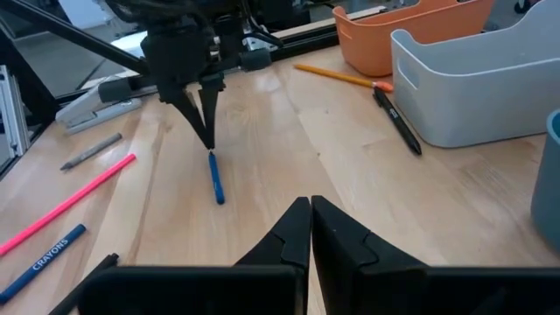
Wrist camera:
Checking: how far is the spot at pixel (x=196, y=127) from my camera right now?
=> 323 mm or so.
How far does the camera sit from the spot at pixel (x=524, y=202)?
=> Around 220 mm.
Is the spot at pixel (x=171, y=221) nearer to the camera than the spot at pixel (x=189, y=126), or the other way round?
=> That's the spot at pixel (x=171, y=221).
Q: distance between the spot at pixel (x=233, y=36) and the spot at pixel (x=49, y=180)?
=> Roughly 358 mm in a straight line.
Depth check: is the spot at pixel (x=49, y=180) in front of the spot at pixel (x=518, y=150) from the camera's point of view? True or false?
=> false
Can you tell how far the spot at pixel (x=233, y=36) is from the camera?
=> Depth: 506 mm.
